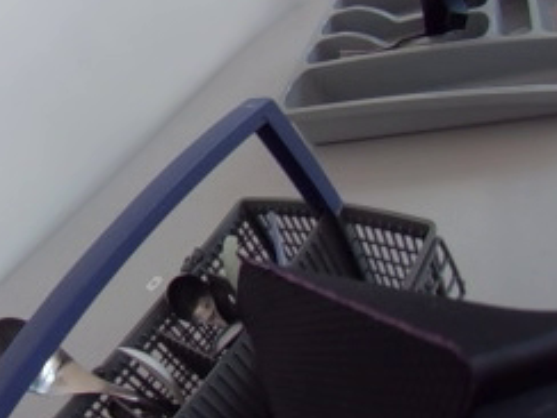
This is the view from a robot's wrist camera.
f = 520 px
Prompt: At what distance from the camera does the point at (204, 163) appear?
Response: That's 226 mm.

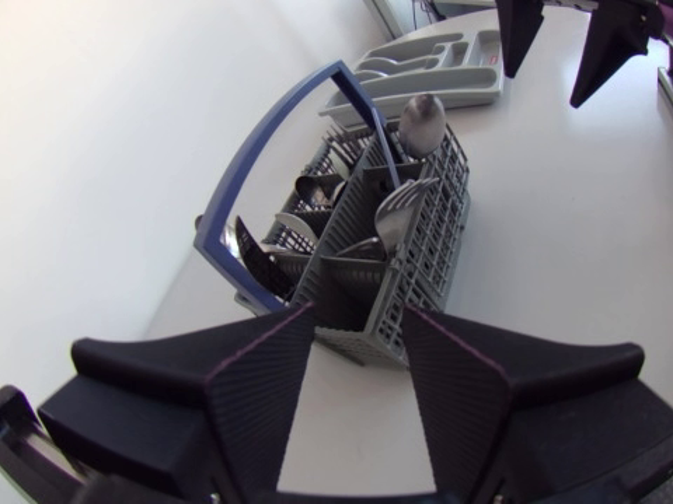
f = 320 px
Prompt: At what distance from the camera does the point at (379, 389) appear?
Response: That's 282 mm.

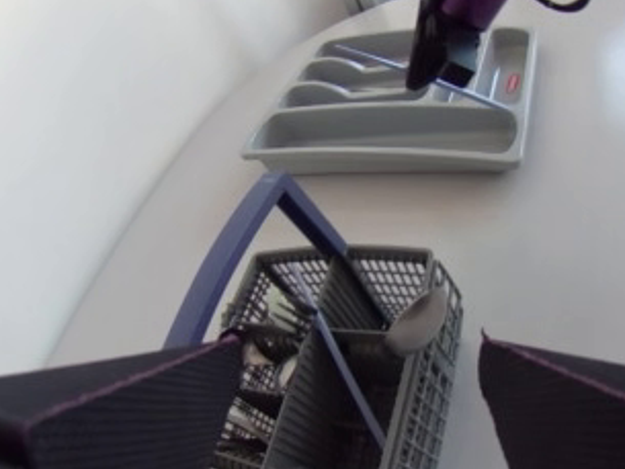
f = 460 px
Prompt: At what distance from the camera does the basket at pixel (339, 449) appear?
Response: That's 313 mm.

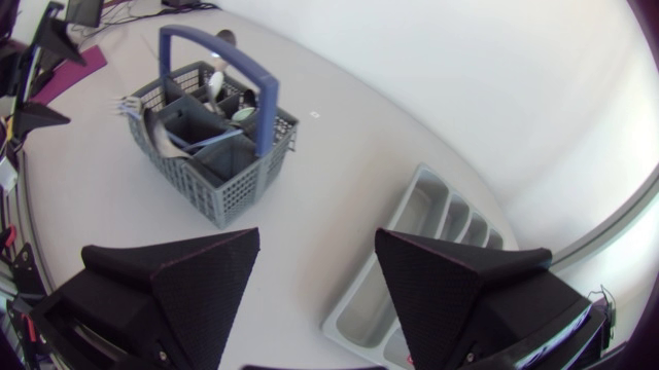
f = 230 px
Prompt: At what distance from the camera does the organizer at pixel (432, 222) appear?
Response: That's 386 mm.

